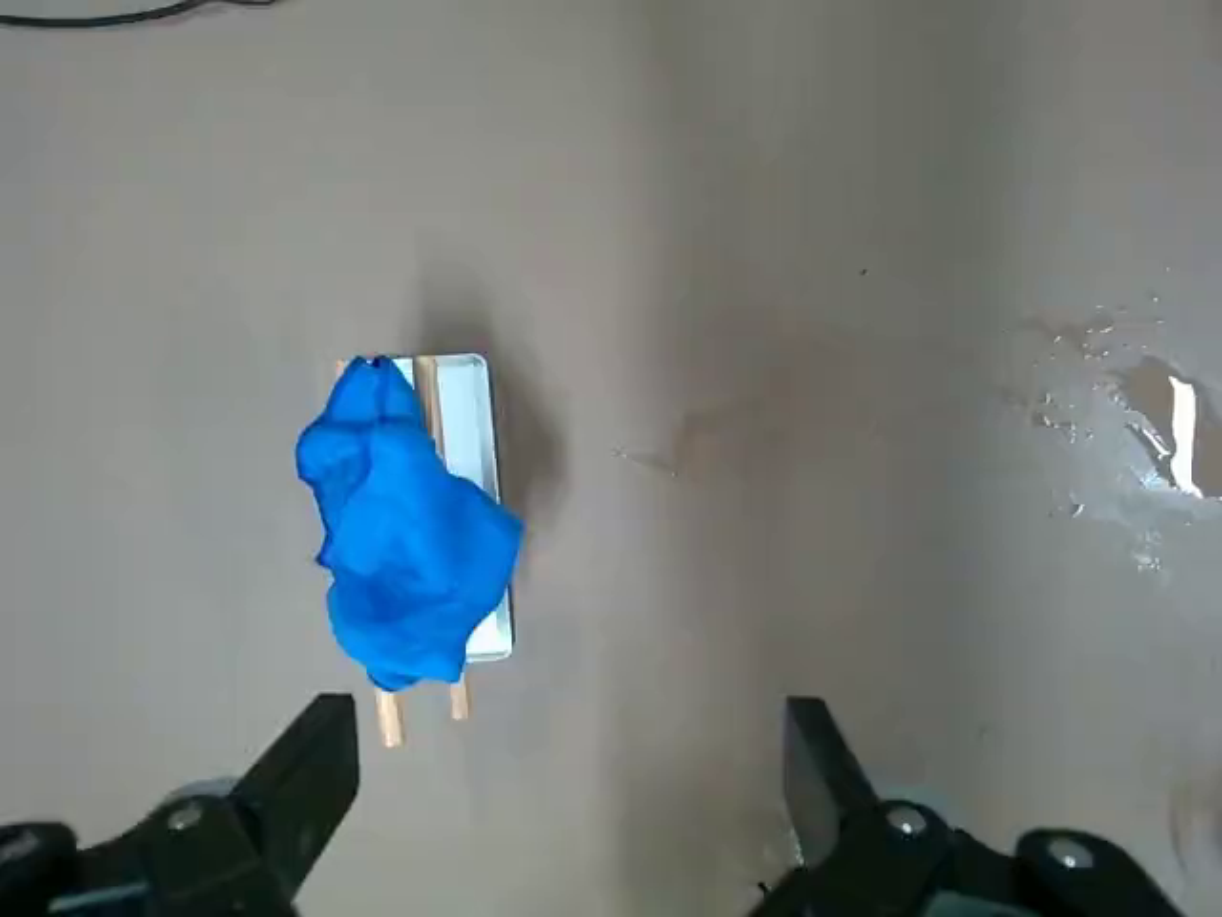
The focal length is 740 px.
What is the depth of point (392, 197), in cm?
54.0
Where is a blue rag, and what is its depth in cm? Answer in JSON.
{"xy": [417, 553], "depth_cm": 42.1}
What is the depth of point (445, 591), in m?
0.438
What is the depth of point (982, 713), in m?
0.623
